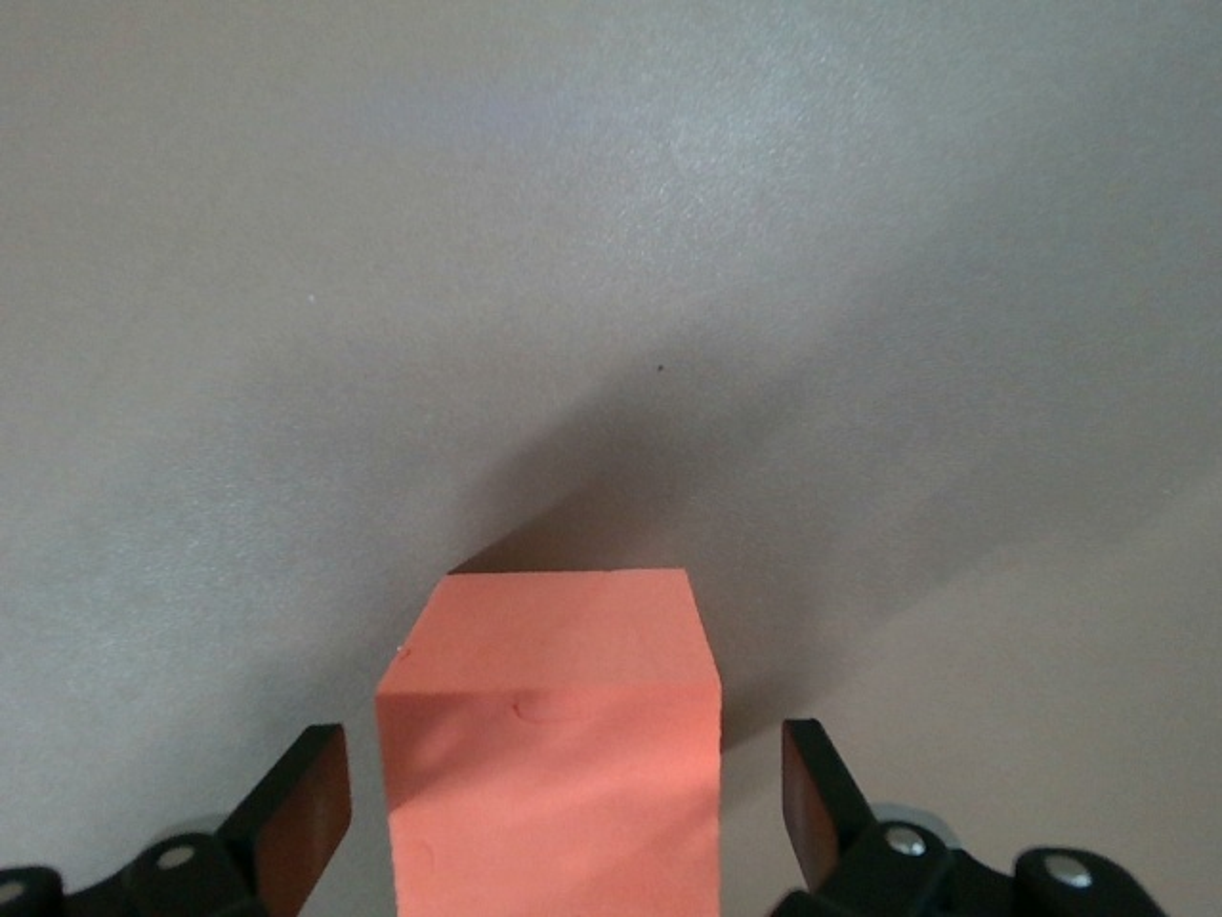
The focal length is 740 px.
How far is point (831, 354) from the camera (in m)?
0.171
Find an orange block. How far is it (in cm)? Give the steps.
Position in the image: (548, 702)
Edge pixels: (382, 743), (718, 743)
Apparent size = 718 - 382 = 336 px
Real size ≈ 5.7 cm
Depth = focal length · real size / apparent size = 740 · 5.7 / 336 = 12.6 cm
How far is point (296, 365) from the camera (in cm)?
16.8
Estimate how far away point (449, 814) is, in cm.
12.7
